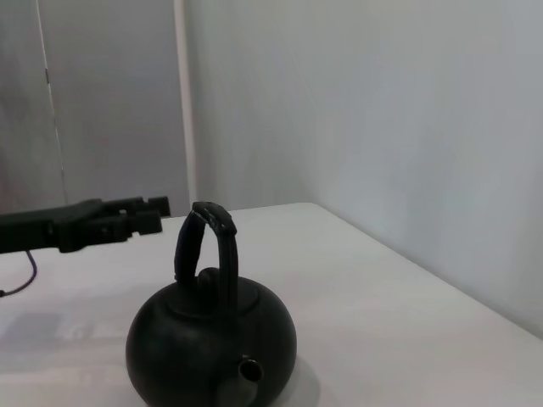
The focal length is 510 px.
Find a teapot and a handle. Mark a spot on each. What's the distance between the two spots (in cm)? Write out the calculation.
Teapot: at (212, 339), depth ≈ 34.7 cm
Handle: at (228, 259), depth ≈ 34.4 cm
Offset across the image ≈ 5.6 cm
Depth offset = 34.7 − 34.4 = 0.3 cm
Total distance = √(offset across the image² + depth offset²) = √(5.6² + 0.3²) = 5.6 cm
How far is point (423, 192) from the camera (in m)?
0.599
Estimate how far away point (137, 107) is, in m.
1.296
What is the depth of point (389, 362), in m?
0.443
